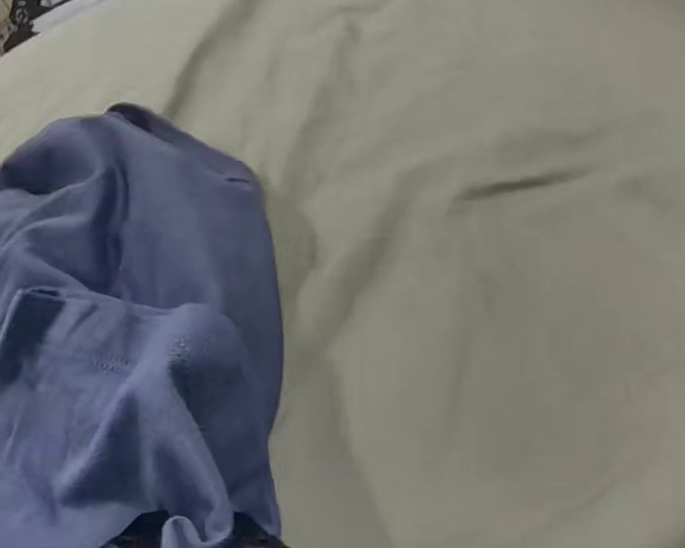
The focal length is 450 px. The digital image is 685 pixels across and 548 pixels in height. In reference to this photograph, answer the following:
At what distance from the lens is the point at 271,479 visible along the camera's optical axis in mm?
108

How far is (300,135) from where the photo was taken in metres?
0.220

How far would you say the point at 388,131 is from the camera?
0.694 feet

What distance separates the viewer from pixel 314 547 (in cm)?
9.9

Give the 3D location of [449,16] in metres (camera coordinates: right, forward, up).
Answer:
(0.093, 0.308, 0.191)

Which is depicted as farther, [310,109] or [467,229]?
[310,109]

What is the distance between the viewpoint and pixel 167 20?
448 millimetres

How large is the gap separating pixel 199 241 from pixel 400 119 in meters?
0.126

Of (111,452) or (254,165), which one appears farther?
(254,165)

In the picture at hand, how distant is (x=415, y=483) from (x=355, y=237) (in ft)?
0.294

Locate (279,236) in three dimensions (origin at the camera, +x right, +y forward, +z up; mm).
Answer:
(-24, 173, 14)

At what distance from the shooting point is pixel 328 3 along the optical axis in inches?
14.45

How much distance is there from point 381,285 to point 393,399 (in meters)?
0.041

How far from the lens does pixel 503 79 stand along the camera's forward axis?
236 millimetres

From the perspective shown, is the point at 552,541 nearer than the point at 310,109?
Yes

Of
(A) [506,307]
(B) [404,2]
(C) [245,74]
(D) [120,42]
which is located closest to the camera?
(A) [506,307]

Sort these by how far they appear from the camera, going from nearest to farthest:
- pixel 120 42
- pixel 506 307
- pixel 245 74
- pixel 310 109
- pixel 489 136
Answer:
pixel 506 307, pixel 489 136, pixel 310 109, pixel 245 74, pixel 120 42

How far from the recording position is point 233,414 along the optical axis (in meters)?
0.107

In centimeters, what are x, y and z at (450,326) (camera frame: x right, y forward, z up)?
(3.4, 13.8, -1.5)

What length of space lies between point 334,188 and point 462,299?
7.4 cm

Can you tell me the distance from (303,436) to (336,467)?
0.042 feet

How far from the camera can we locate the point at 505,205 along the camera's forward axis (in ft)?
0.556

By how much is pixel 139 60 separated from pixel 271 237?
1.033ft
